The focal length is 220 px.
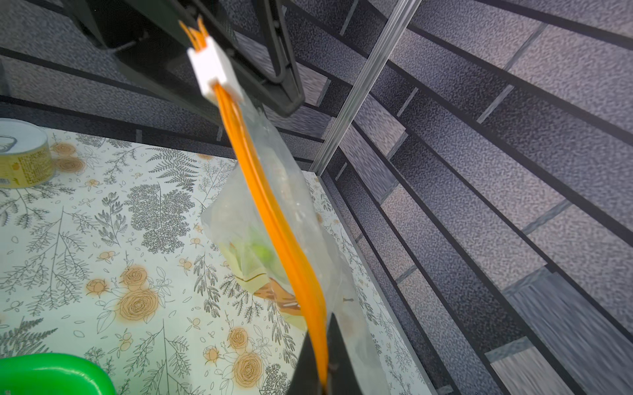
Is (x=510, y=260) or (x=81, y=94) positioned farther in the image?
(x=81, y=94)

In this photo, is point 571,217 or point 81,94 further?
point 81,94

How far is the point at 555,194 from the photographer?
0.35 meters

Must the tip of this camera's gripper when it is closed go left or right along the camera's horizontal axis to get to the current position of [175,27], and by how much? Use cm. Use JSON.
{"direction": "left", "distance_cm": 5.2}

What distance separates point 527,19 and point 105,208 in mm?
781

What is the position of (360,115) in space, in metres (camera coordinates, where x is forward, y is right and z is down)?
(0.686, 0.128, -0.242)

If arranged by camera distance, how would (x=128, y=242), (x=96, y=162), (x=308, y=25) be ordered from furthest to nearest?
1. (x=308, y=25)
2. (x=96, y=162)
3. (x=128, y=242)

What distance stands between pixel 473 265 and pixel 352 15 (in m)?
0.59

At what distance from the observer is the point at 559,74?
35.5cm

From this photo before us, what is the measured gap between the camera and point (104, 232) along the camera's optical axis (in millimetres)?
340

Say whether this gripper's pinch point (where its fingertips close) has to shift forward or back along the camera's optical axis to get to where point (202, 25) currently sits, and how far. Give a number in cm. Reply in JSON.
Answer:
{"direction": "back", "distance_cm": 1.9}

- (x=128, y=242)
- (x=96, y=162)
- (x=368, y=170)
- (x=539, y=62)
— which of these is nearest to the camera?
(x=128, y=242)

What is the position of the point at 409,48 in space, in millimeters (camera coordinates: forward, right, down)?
(563, 228, -358)

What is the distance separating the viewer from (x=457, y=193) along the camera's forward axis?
0.47 meters

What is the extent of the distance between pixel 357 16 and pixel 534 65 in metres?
0.38

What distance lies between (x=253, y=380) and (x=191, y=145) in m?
0.53

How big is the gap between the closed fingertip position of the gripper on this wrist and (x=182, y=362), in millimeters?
298

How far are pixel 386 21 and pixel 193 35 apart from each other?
0.66 m

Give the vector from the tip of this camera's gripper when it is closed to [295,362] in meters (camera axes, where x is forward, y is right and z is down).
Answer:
(0.254, -0.038, 0.191)

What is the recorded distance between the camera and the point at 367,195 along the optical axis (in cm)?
65.4

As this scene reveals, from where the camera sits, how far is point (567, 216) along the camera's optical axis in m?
0.34

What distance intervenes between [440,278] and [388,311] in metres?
0.14

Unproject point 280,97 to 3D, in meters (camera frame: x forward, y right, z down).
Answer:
(0.100, -0.017, -0.043)

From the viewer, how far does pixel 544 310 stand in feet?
1.17

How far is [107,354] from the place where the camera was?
25.7 cm

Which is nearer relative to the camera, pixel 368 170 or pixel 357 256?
pixel 357 256

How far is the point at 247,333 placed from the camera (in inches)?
13.53
